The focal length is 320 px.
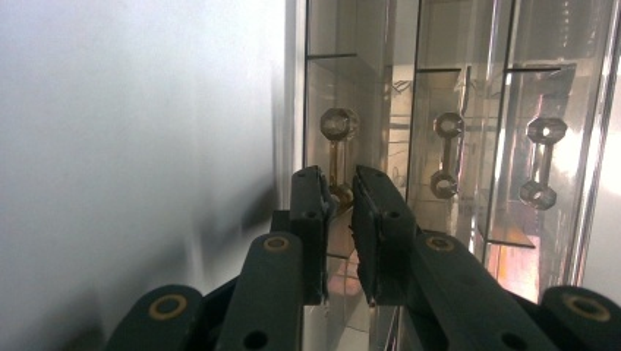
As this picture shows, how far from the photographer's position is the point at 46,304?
4.9 cm

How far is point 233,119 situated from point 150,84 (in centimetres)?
3.0

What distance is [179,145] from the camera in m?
0.070

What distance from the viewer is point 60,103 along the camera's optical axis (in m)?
0.047

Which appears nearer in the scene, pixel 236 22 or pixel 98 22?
pixel 98 22

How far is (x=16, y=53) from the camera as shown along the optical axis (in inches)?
1.63

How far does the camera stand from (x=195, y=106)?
7.3 centimetres

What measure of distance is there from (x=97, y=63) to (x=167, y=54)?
0.015 m

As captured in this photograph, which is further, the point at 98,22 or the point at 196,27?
the point at 196,27

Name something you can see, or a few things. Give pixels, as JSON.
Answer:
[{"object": "drawer handle", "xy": [334, 123]}, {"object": "end drawer", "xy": [344, 88]}]

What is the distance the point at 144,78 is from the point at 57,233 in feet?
0.098

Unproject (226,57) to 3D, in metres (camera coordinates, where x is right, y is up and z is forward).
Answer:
(-0.022, 0.030, 0.082)

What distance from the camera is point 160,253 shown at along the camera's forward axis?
6.6cm

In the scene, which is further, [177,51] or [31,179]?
[177,51]

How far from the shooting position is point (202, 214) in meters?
0.081

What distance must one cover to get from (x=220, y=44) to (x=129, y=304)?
0.199 ft

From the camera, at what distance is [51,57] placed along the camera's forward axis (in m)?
0.045

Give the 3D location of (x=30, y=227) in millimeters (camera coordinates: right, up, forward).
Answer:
(-40, -7, 45)
